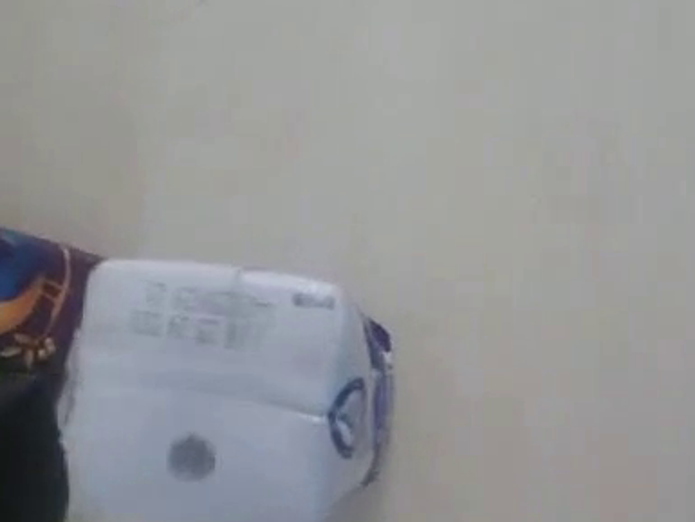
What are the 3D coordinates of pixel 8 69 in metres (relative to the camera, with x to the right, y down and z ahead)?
(-0.100, -0.057, 0.277)

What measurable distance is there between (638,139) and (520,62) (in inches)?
1.60

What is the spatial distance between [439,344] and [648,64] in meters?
0.100

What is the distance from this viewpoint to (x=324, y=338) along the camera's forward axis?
14.3cm

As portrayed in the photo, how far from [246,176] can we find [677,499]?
149mm

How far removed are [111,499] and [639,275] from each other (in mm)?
155

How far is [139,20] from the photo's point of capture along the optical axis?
0.900 ft

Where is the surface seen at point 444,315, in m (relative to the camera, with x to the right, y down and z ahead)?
(0.027, 0.015, 0.246)

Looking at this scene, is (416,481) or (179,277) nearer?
(179,277)

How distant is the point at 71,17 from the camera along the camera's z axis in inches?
10.92

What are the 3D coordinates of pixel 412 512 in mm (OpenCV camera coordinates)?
(18, 68, 238)

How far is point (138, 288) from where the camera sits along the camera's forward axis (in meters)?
0.147

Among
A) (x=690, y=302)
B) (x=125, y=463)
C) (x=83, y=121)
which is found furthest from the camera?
(x=83, y=121)

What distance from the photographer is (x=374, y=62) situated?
0.859 ft

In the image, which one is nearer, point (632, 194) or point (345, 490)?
point (345, 490)

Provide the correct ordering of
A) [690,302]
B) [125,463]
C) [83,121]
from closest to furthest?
[125,463]
[690,302]
[83,121]

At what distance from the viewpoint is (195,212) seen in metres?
0.262

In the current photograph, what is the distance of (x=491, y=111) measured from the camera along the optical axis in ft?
0.834

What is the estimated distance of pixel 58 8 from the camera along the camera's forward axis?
278 millimetres

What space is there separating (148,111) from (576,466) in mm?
159

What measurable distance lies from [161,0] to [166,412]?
0.168 m

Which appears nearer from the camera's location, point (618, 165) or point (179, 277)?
point (179, 277)

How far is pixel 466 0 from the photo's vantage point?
0.261 meters
